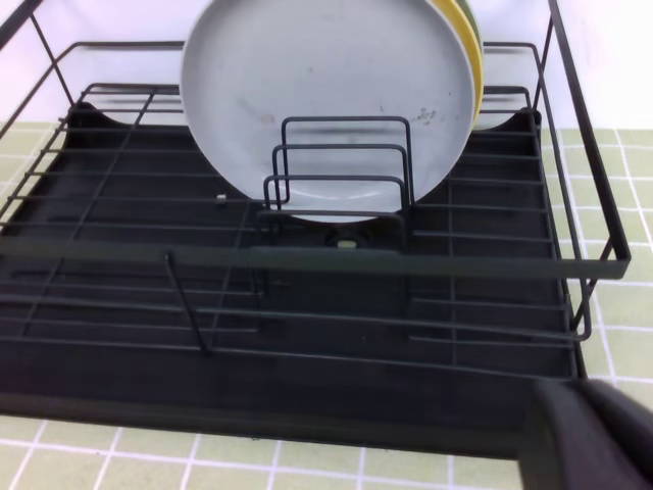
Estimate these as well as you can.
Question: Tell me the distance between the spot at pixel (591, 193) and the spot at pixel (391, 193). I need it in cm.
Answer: Going straight from the spot at pixel (591, 193) to the spot at pixel (391, 193) covers 15.7 centimetres.

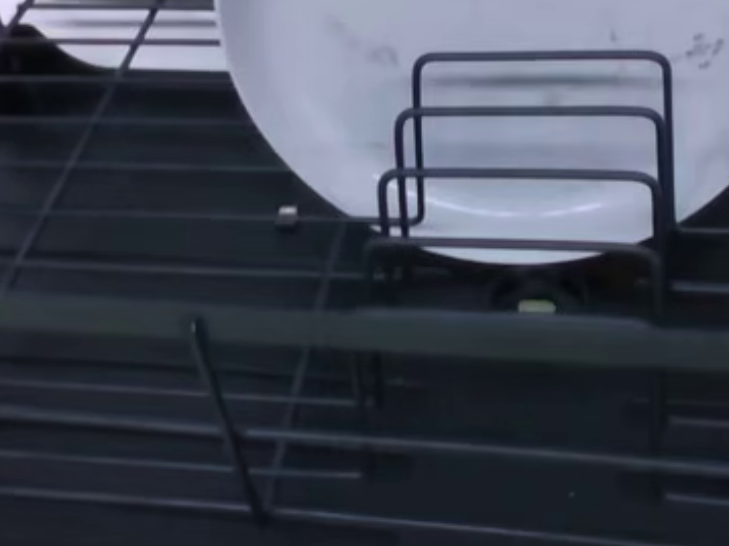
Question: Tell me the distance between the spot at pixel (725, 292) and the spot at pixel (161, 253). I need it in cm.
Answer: Going straight from the spot at pixel (725, 292) to the spot at pixel (161, 253) covers 20.8 centimetres.

